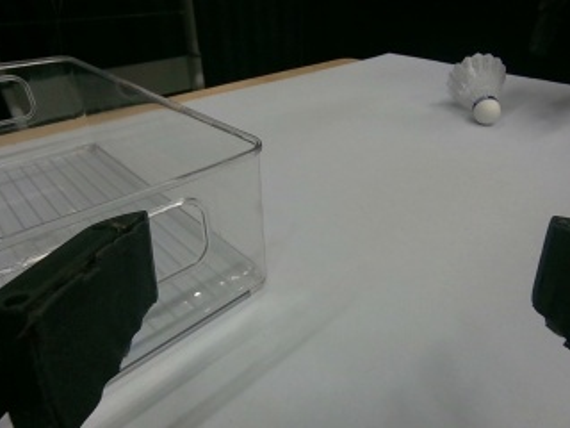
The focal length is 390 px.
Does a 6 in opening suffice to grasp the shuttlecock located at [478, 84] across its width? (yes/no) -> yes
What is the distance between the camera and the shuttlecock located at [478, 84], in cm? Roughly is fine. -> Around 41 cm.
